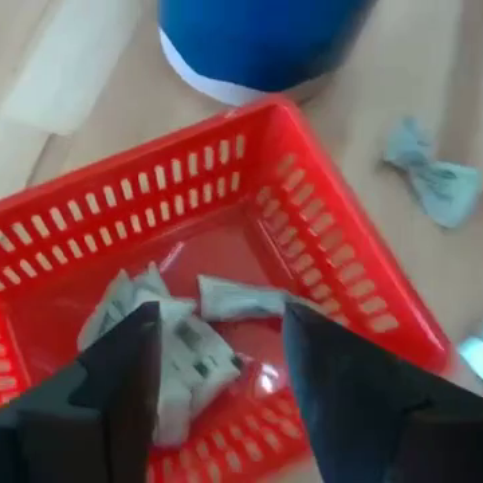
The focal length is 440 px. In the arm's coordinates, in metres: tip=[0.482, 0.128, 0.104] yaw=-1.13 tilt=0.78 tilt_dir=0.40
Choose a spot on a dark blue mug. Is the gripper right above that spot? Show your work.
Dark blue mug: pixel (262, 42)
Going straight down, the gripper lands at: (202, 368)
Gap right in the image ≈ 0.023 m
Gap up in the image ≈ 0.123 m
Image right, in the arm's axes = (cos(yaw), sin(yaw)) = (cos(-1.13), sin(-1.13)) = (0.427, -0.904)
Image up, in the arm's axes = (-sin(yaw), cos(yaw)) = (0.904, 0.427)
Move = gap right × image right + gap up × image up = 0.023 × (0.427, -0.904) + 0.123 × (0.904, 0.427) = (0.121, 0.032) m
Goal = tip + move = (0.482, 0.128) + (0.121, 0.032) = (0.603, 0.160) m
Length of the move = √(0.121² + 0.032²) = 0.125 m
Lined up (within 0.02 m)? 0.125 ≥ 0.02, so no
